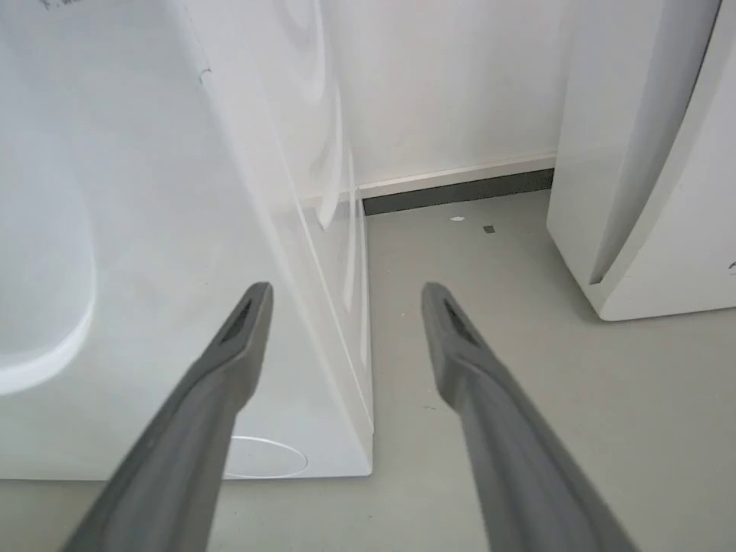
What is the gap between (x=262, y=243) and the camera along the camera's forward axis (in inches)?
7.09

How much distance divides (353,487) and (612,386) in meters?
0.323

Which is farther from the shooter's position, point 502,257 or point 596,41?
point 502,257

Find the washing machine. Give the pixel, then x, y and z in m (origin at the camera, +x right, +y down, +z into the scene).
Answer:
[157, 231], at (-0.101, -0.021, 0.173)

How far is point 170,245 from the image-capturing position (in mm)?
179

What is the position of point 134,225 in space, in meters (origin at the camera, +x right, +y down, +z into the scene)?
(-0.111, -0.024, 0.170)

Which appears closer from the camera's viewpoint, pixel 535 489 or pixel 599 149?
pixel 535 489

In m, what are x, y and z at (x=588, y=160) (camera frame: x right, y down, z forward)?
(0.265, -0.139, 0.466)

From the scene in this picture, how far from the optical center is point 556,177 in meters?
0.565

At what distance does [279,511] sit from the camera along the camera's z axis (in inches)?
16.05

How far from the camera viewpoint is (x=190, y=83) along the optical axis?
13.0 centimetres

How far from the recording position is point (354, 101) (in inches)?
24.86

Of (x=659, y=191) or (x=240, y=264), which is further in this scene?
(x=659, y=191)

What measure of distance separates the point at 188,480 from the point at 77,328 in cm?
24.9

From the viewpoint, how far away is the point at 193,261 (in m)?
0.186

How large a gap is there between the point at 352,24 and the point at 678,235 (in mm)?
504

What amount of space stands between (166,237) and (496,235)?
1.962ft

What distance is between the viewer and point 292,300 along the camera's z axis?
0.208 metres
